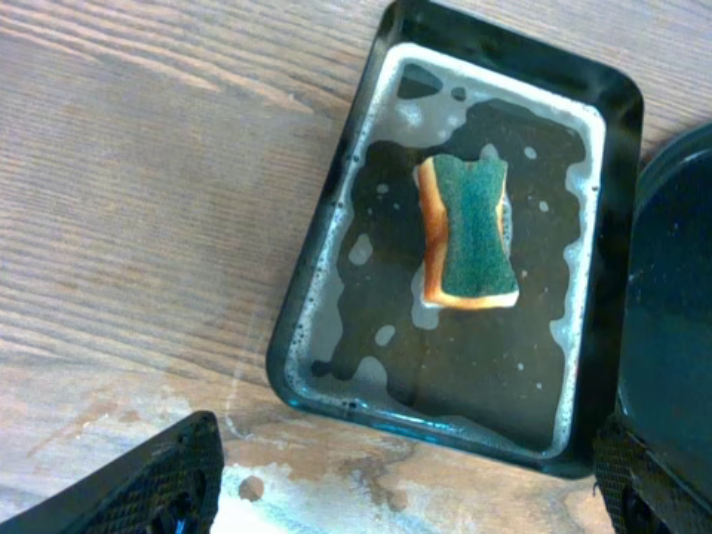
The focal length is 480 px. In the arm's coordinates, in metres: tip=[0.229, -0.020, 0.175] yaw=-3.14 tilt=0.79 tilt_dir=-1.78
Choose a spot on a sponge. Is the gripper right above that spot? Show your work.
Sponge: pixel (470, 276)
Where the gripper would land: (337, 428)
Offset right in the image ≈ 0.069 m
Offset up in the image ≈ 0.084 m
Image right, in the arm's axes = (cos(yaw), sin(yaw)) = (cos(-3.14), sin(-3.14)) = (-1.000, -0.002)
Image up, in the arm's axes = (-sin(yaw), cos(yaw)) = (0.002, -1.000)
Move = offset right × image right + offset up × image up = 0.069 × (-1.000, -0.002) + 0.084 × (0.002, -1.000) = (-0.069, -0.084) m
Goal = tip + move = (0.229, -0.020) + (-0.069, -0.084) = (0.160, -0.104) m
Distance to move = √((-0.069)² + (-0.084)²) = 0.109 m
Lined up (within 0.02 m)? 0.109 ≥ 0.02, so no
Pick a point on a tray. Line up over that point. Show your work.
Tray: pixel (487, 383)
Where the gripper would land: (337, 428)
Offset right in the image ≈ 0.087 m
Offset up in the image ≈ 0.027 m
Image right, in the arm's axes = (cos(yaw), sin(yaw)) = (cos(-3.14), sin(-3.14)) = (-1.000, -0.002)
Image up, in the arm's axes = (-sin(yaw), cos(yaw)) = (0.002, -1.000)
Move = offset right × image right + offset up × image up = 0.087 × (-1.000, -0.002) + 0.027 × (0.002, -1.000) = (-0.087, -0.027) m
Goal = tip + move = (0.229, -0.020) + (-0.087, -0.027) = (0.142, -0.047) m
Distance to move = √((-0.087)² + (-0.027)²) = 0.091 m
Lined up already (within 0.02 m)? 0.091 ≥ 0.02, so no
